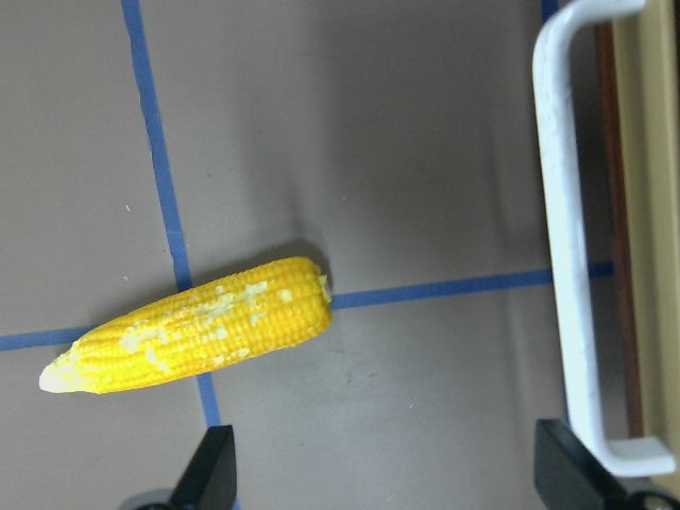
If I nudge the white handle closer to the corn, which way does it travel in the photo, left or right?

left

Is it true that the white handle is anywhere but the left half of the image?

yes

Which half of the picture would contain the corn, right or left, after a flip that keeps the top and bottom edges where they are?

right

